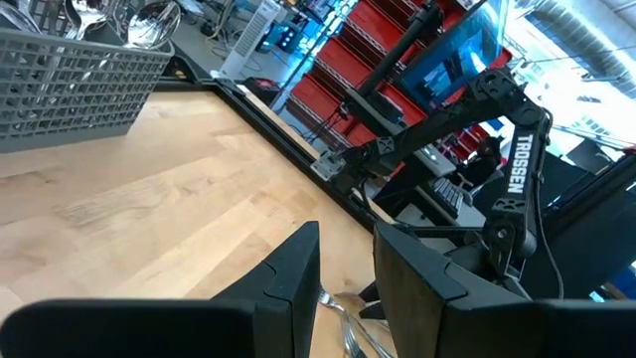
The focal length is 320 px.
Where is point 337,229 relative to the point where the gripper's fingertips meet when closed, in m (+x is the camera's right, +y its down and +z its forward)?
(0.022, 0.072, 0.519)

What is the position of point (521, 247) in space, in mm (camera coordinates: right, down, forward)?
(271, 88, 432)

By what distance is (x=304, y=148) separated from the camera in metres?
0.810

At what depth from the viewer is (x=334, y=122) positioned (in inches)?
97.89

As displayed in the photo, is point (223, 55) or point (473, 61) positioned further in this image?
point (223, 55)

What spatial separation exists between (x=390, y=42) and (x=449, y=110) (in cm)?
190.3

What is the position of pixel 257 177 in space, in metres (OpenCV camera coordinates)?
(-0.112, -0.009, 0.576)

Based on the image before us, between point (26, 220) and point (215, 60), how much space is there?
3.535 meters

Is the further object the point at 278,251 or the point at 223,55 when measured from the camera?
the point at 223,55

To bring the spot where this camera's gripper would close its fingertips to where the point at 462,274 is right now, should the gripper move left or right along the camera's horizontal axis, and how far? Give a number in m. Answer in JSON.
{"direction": "right", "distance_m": 0.020}

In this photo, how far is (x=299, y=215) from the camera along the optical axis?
22.54 inches

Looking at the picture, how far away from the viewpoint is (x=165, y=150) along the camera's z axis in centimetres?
46.2

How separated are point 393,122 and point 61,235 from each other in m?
1.076

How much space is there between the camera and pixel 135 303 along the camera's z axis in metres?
0.035

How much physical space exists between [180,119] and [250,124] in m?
0.194

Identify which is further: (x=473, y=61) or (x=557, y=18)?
(x=557, y=18)

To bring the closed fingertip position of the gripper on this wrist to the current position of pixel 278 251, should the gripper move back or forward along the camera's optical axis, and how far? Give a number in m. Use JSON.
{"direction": "back", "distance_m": 0.029}

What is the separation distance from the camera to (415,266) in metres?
0.075

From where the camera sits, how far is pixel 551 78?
3.844 metres

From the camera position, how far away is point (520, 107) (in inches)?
18.91

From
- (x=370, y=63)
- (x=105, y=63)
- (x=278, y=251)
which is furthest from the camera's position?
(x=370, y=63)

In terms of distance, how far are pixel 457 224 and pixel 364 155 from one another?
0.516 m

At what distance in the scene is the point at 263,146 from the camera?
68.5 cm

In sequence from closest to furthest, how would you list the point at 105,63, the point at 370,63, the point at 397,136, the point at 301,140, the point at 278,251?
the point at 278,251, the point at 105,63, the point at 397,136, the point at 301,140, the point at 370,63

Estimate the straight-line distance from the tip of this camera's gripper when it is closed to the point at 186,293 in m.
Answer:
0.270

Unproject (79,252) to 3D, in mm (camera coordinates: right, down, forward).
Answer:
(-212, 61, 281)

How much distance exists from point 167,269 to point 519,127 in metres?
0.508
